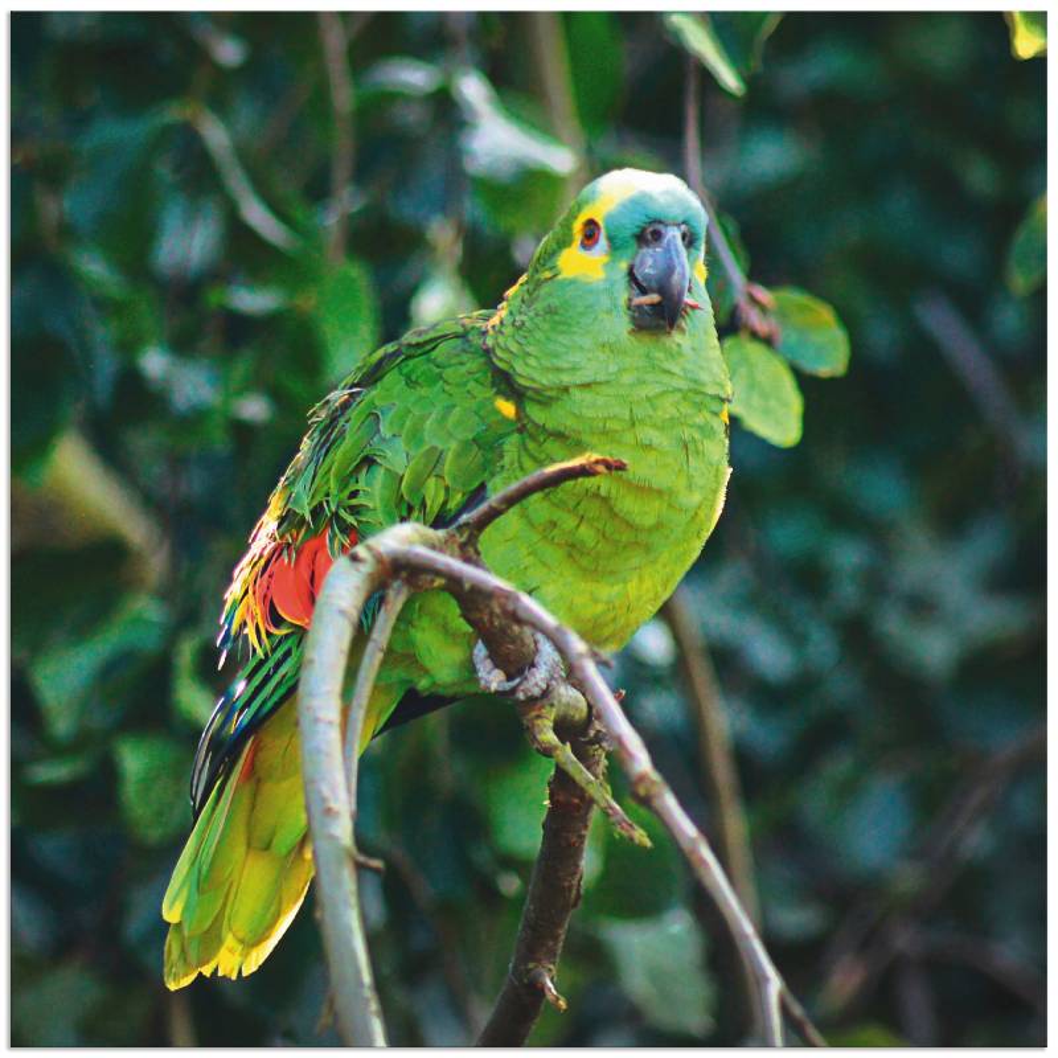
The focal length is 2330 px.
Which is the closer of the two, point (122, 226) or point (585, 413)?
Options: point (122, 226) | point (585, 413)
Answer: point (585, 413)
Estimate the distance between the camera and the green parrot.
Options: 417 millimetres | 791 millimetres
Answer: 791 millimetres
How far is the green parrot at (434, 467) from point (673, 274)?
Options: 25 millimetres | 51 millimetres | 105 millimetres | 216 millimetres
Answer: 105 millimetres
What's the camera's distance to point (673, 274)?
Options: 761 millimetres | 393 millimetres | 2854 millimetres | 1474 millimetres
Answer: 761 millimetres
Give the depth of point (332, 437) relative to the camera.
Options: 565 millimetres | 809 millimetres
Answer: 809 millimetres
